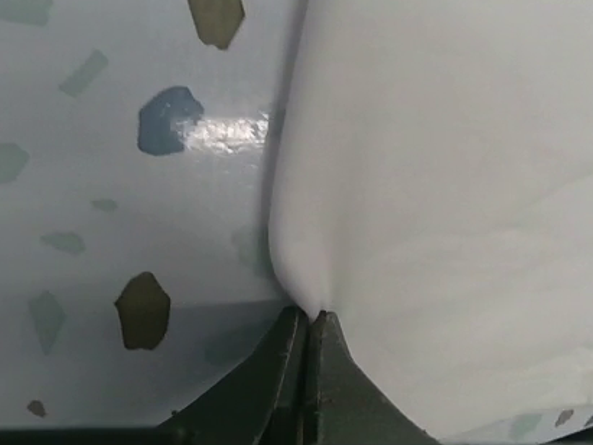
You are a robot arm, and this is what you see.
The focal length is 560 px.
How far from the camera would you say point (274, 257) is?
13.8 cm
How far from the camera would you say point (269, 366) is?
10.1 cm
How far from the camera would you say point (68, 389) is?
13.4 cm
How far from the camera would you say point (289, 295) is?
14.7 cm
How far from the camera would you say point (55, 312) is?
12.6 cm
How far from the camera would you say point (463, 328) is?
17.2 cm
